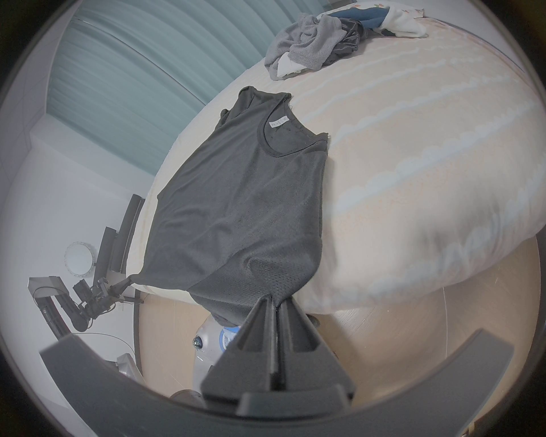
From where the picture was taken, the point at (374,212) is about 101mm away.
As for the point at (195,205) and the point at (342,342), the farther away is the point at (342,342).
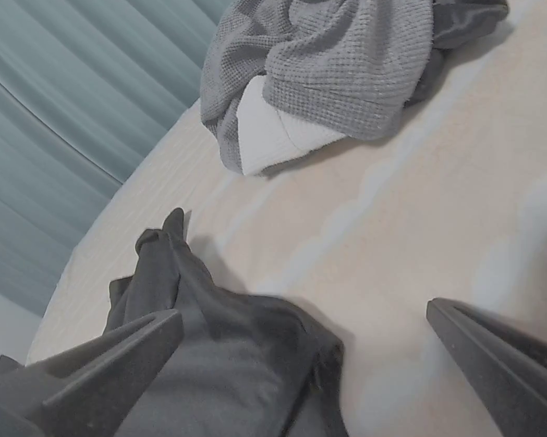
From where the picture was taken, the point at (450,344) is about 71mm away.
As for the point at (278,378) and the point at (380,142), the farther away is the point at (380,142).
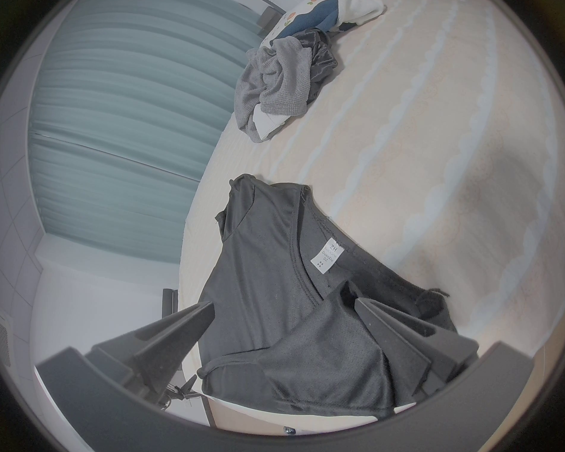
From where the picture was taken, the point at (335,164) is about 168mm away.
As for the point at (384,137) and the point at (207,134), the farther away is the point at (207,134).
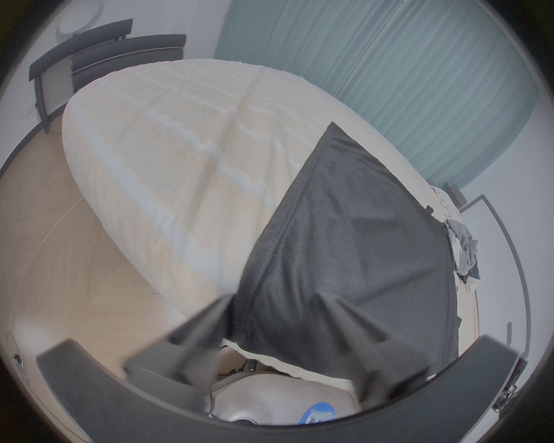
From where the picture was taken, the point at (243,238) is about 109mm away.
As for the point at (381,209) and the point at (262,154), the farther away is the point at (381,209).
